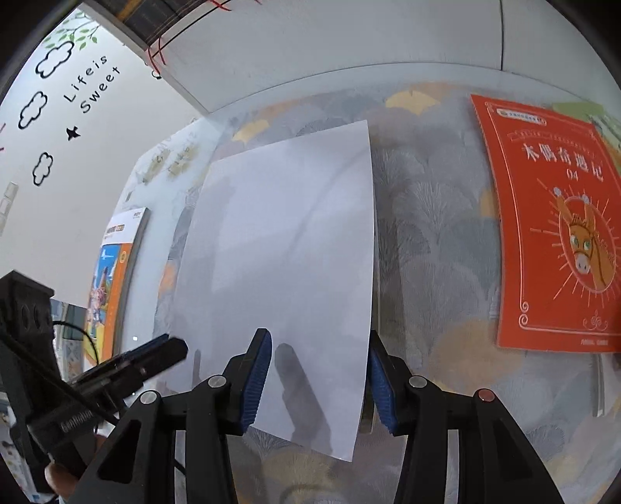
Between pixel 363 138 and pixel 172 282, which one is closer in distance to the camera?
pixel 363 138

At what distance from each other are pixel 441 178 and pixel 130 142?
153.2 cm

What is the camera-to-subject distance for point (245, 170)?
0.647 feet

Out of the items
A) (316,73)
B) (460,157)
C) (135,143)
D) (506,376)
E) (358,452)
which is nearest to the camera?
(506,376)

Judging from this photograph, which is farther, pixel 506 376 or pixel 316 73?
pixel 316 73

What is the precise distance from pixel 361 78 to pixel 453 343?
0.31 m

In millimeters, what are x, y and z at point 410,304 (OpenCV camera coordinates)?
(60, 19, 137)

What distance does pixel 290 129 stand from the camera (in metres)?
0.23

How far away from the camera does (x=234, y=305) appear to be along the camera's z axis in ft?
0.52

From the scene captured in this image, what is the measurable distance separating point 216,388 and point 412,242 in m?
0.14

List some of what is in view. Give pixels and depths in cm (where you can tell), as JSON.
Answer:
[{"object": "white book", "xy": [283, 240], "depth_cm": 15.8}, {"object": "red book", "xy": [555, 240]}]

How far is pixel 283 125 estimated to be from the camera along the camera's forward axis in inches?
9.46

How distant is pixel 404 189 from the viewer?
6.31 inches

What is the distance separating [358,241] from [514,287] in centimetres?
10.5

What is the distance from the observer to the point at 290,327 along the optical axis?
0.455ft

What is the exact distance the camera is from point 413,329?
0.13 metres

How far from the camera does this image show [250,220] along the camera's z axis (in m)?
0.18

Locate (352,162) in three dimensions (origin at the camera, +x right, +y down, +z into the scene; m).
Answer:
(0.028, -0.079, 0.155)
